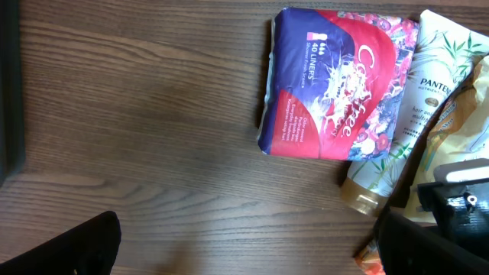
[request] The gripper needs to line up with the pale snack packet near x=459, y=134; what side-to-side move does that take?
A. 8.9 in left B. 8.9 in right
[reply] B.
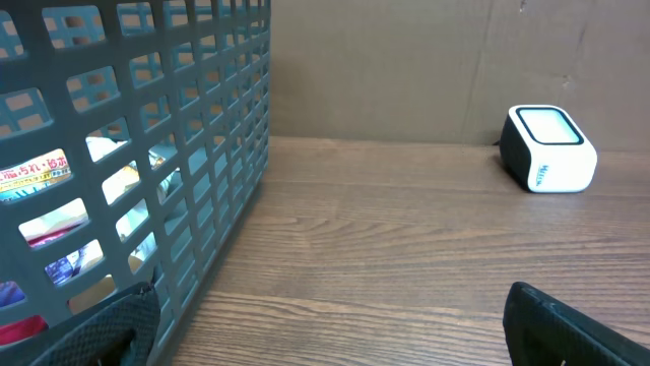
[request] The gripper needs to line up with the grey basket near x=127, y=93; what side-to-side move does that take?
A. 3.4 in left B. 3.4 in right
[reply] A.
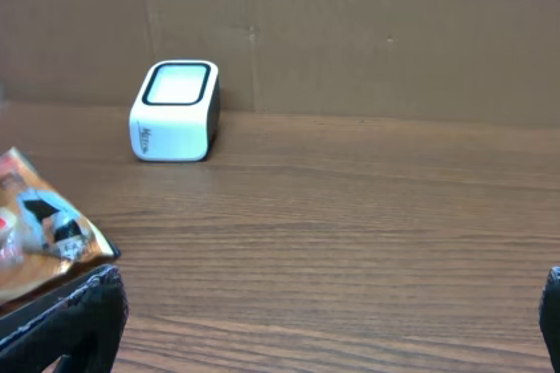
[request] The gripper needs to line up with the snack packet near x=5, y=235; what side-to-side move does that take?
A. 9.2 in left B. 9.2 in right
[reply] A.
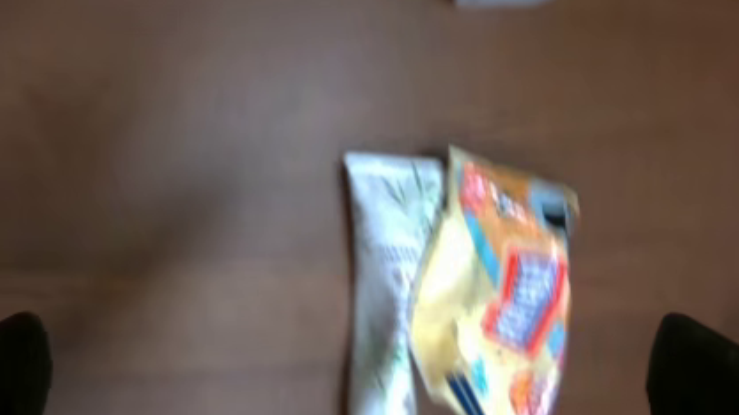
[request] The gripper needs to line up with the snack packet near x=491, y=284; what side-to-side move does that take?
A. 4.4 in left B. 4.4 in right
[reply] B.
